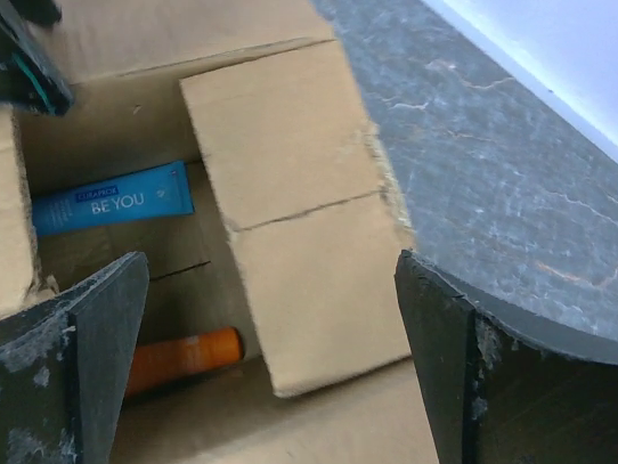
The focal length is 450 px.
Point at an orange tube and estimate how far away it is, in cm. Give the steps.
Pixel: (171, 360)
Edges: (174, 340), (185, 375)
Size in pixels = sqrt((185 - 174)^2 + (375 - 340)^2) = 37 px
True size: about 2.7 cm
Distance = focal length * true size / size in pixels = 450 * 2.7 / 37 = 32.8 cm
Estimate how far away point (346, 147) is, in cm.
23.3
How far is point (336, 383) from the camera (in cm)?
21.5
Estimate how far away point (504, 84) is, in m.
0.495
